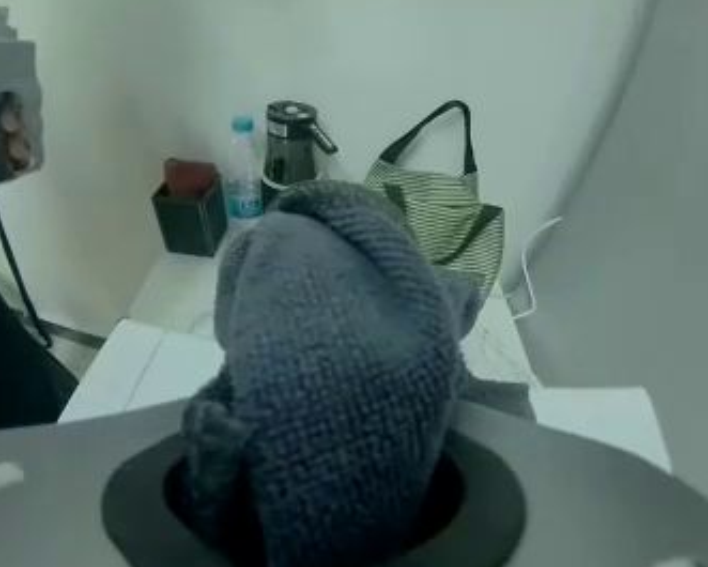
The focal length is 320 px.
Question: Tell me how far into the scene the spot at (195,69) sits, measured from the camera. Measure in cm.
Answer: 36.8 cm.

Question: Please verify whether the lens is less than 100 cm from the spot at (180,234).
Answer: Yes.

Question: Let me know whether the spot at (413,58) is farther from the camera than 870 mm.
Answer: No.

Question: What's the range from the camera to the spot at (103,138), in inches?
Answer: 17.3 in.

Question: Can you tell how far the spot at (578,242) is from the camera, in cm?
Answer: 40.0 cm.

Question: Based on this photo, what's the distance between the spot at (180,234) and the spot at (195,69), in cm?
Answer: 26.2 cm.

